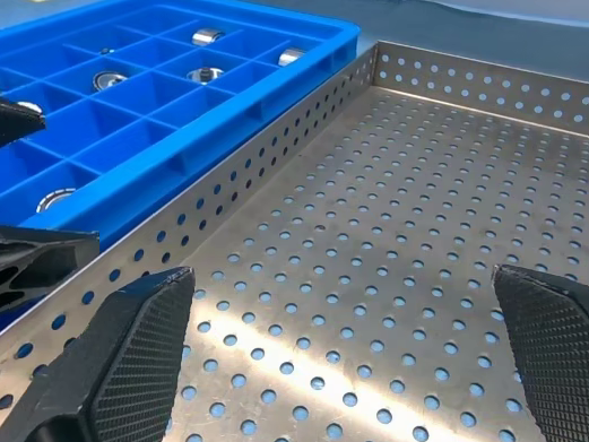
3D distance between point (7, 127) and point (83, 401) (cm) = 16.6
depth at point (201, 6) (cm) = 43.8
range to point (441, 81) (cm) = 41.2
farther from viewpoint point (26, 232) vs point (509, 29) = point (509, 29)
point (569, 149) observed depth (cm) = 36.1
sensor-to-point (7, 127) distance (cm) = 18.2
